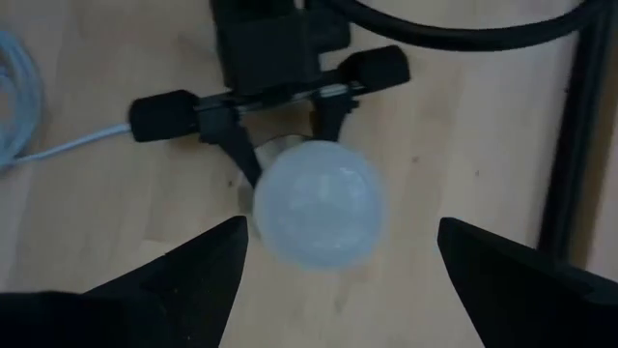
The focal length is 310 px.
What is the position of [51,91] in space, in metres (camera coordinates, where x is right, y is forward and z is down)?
(-0.202, 0.241, -0.066)

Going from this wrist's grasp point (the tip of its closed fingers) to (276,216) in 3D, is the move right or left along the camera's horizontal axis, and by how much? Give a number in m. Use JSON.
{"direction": "left", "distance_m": 0.028}

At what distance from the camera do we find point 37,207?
0.24 meters

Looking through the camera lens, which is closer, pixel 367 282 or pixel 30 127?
pixel 30 127

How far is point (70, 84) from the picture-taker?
244mm

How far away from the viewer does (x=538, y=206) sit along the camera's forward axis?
338 millimetres

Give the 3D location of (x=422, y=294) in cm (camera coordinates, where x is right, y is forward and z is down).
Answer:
(11.3, 31.5, 12.0)

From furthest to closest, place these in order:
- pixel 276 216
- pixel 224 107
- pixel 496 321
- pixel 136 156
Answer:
pixel 136 156 → pixel 224 107 → pixel 276 216 → pixel 496 321

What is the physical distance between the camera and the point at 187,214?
265mm

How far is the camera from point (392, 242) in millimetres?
308

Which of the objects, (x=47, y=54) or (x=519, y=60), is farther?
(x=519, y=60)

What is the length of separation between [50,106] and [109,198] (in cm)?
8.3

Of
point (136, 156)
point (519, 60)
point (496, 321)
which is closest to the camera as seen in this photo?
point (496, 321)

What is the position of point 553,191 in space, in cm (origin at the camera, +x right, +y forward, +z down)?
(25.6, 32.7, 1.7)

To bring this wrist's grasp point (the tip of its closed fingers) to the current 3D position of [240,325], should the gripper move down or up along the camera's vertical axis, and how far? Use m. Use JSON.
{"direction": "down", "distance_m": 0.114}

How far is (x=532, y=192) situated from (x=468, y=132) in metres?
0.10

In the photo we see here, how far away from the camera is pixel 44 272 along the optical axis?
242 mm

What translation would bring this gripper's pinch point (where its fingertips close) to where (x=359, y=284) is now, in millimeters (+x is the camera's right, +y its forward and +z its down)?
(36, 192, 86)

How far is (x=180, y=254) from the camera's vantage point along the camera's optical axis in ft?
0.25

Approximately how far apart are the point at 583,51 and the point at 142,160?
17.62 inches

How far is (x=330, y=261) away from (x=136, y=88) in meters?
0.21

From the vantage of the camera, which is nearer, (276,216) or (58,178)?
(276,216)

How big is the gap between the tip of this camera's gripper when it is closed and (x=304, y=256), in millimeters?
64

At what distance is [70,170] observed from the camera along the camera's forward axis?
24.6 centimetres

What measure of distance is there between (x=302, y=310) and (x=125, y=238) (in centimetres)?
16.6

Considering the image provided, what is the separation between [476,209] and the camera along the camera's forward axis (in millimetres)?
322

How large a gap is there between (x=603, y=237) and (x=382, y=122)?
10.61 inches
